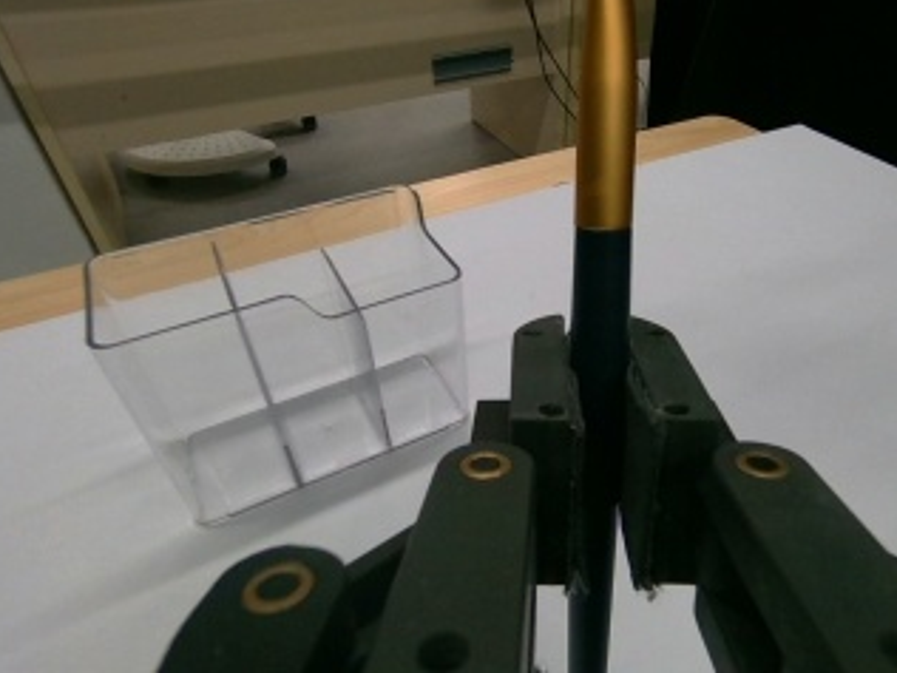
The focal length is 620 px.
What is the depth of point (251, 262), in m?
0.256
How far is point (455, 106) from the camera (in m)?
2.252
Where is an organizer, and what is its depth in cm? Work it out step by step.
Pixel: (276, 325)
Edge pixels: (121, 397), (462, 318)
Apparent span = sqrt((462 - 121)^2 + (397 - 318)^2) = 350 px
Physical span: about 12.3 cm
Distance = focal length * physical span / apparent span = 620 * 12.3 / 350 = 21.8 cm
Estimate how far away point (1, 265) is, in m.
1.193
